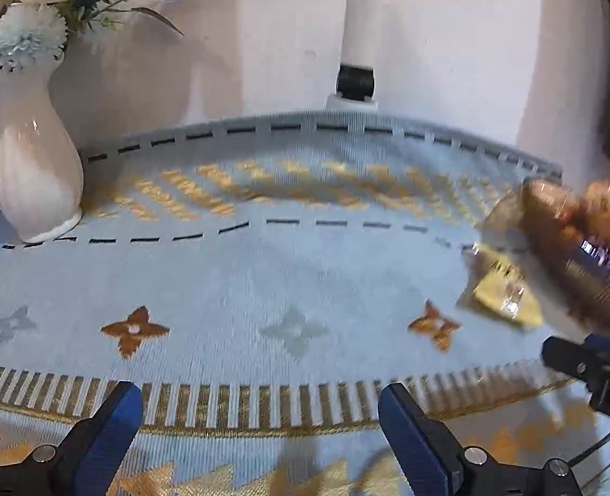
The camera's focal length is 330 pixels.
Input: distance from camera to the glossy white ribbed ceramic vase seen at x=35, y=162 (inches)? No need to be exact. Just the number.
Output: 8
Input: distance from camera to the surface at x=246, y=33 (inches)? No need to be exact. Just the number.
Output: 11
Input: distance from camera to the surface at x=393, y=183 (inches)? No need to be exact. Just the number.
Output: 12
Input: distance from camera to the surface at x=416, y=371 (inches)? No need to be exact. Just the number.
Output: 7
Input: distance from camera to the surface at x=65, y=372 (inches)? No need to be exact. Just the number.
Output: 5
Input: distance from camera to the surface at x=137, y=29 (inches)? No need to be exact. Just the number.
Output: 10
